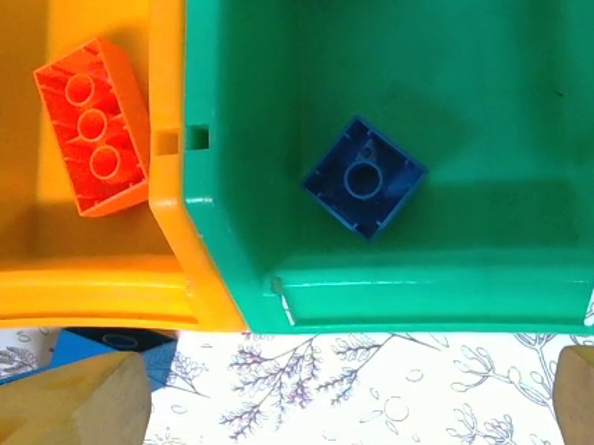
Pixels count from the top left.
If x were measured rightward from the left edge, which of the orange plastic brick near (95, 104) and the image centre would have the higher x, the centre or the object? The centre.
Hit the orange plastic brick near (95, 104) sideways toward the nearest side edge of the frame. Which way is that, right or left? Left.
